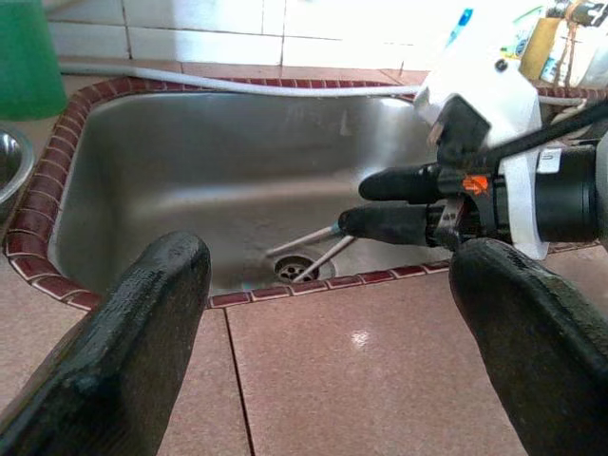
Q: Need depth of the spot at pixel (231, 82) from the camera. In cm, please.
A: 42.5 centimetres
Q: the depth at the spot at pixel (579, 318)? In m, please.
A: 0.064 metres
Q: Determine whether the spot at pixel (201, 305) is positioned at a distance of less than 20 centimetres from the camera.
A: yes
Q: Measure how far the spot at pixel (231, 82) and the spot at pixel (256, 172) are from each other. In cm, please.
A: 11.6 centimetres
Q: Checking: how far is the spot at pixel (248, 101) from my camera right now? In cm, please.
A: 43.4 centimetres
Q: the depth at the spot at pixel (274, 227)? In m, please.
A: 0.477 metres
